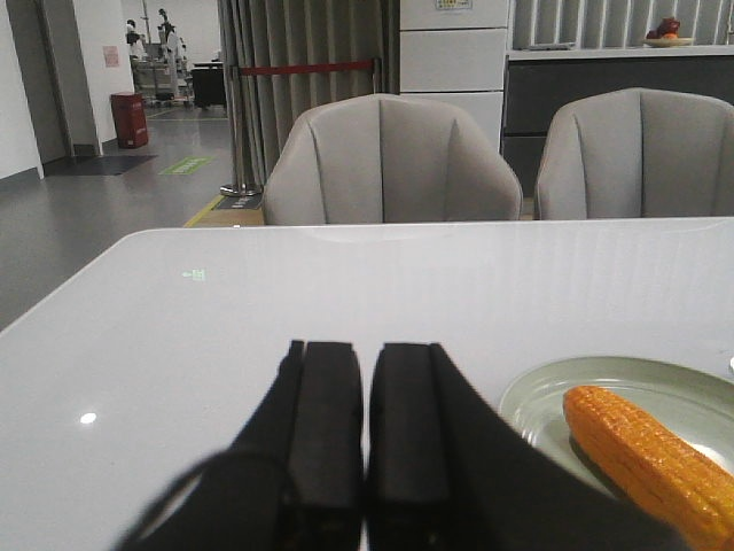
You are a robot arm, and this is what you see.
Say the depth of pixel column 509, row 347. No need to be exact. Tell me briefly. It's roughly 20 inches from the lens.
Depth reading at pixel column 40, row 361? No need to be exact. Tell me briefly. Approximately 20 inches.
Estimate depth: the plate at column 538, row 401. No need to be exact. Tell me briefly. Depth: 16 inches.
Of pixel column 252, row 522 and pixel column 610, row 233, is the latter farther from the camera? Yes
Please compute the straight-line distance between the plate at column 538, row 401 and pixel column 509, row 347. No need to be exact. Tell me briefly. approx 4 inches
